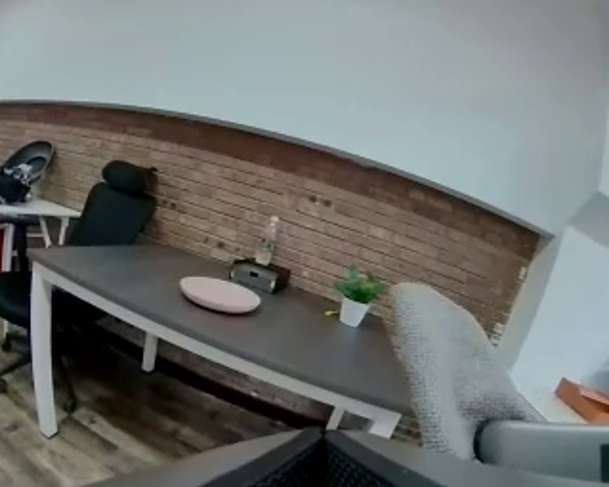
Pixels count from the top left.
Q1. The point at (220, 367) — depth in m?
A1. 1.49 metres

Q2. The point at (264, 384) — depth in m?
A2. 1.45 metres

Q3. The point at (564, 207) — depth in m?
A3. 1.07 metres

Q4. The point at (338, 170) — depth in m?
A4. 1.40 metres

